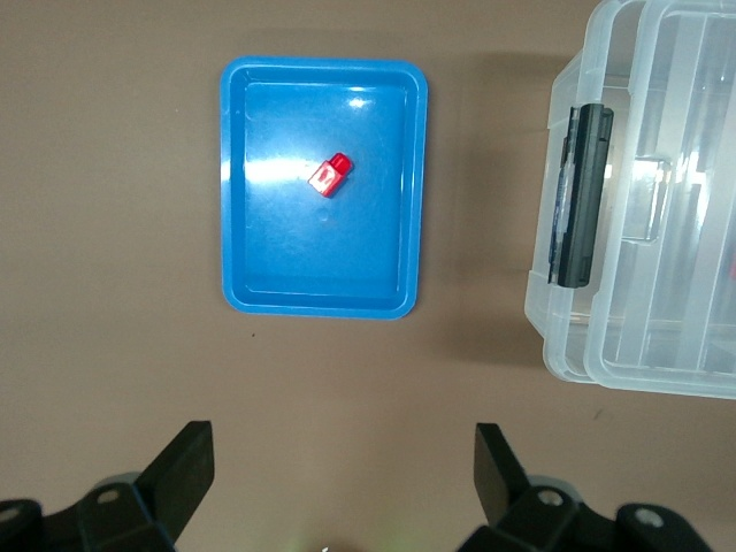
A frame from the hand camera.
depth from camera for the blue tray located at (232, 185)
It's about 0.591 metres away.
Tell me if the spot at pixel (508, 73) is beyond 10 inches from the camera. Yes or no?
yes
